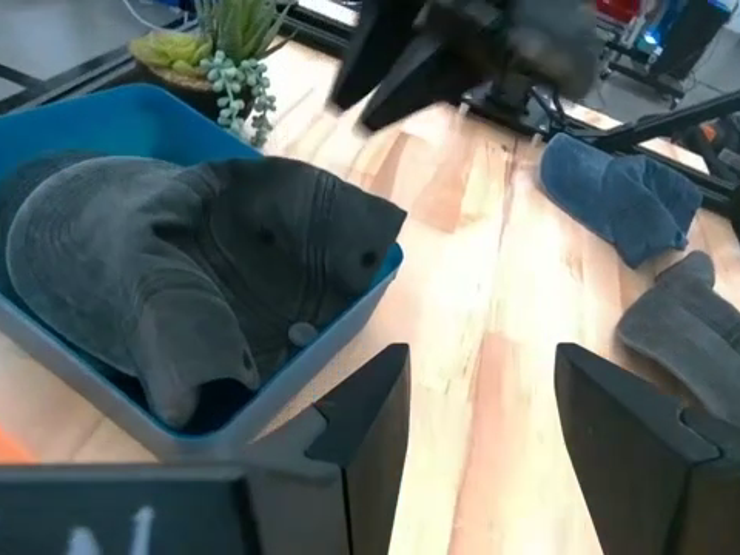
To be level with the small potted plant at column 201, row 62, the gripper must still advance 36.0 cm.
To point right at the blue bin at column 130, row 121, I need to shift 25.9 cm to the left and 4.2 cm up.
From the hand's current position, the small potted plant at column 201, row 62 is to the left.
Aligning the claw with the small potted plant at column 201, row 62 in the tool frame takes 21.4 cm to the left and 8.7 cm up.
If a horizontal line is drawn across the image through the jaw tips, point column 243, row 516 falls below it.
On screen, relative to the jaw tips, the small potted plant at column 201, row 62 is higher.
